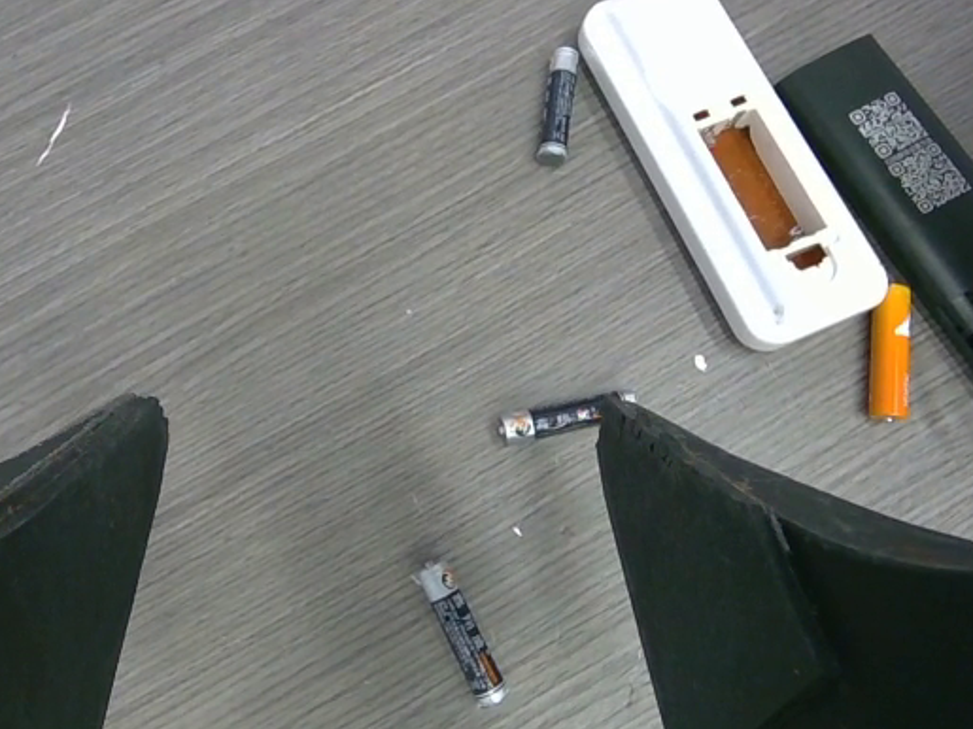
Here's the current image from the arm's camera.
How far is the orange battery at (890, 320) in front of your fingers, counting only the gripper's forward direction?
66 millimeters
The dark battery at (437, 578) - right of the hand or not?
yes
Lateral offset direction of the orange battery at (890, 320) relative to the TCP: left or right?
right
